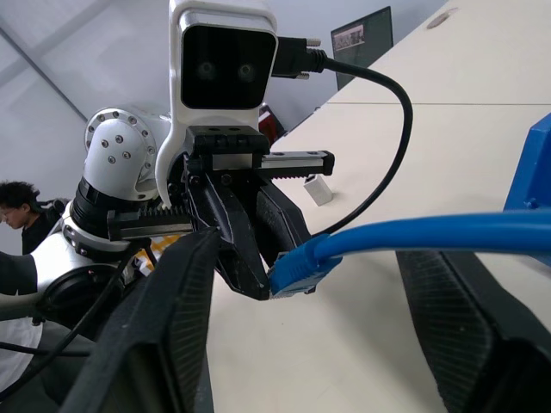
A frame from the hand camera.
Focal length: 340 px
**Question:** Let me know whether the spot at pixel (295, 364) is farther from the camera than 4 inches.
**Answer:** Yes.

**Question:** Distance of the spot at pixel (192, 107) from camera < 3 inches?
**Answer:** No.

**Question:** What's the depth of the spot at pixel (313, 207) in this frame in inches? Reply in plain English.
**Answer:** Approximately 16.3 inches.

**Question:** What depth would a depth sensor at the camera report for the spot at pixel (278, 175) in inches? Reply in plain English.
**Answer:** Around 6.7 inches.

**Question:** In three-dimensional space, how far apart are the spot at pixel (239, 315) and the spot at pixel (276, 58) in inches? Reply in plain English.
**Answer:** I get 10.0 inches.

**Question:** Answer this for the image: the spot at pixel (72, 324) closer to the camera than the spot at pixel (239, 315)?
**Answer:** Yes.

**Question:** How much distance separates the camera from the spot at pixel (276, 58) in inches? Reply in plain English.
**Answer:** About 6.3 inches.

**Question:** If you measured straight from the spot at pixel (192, 107) to the spot at pixel (72, 324) with a ruler, what would you get in inches? Reply in plain English.
**Answer:** ~9.6 inches

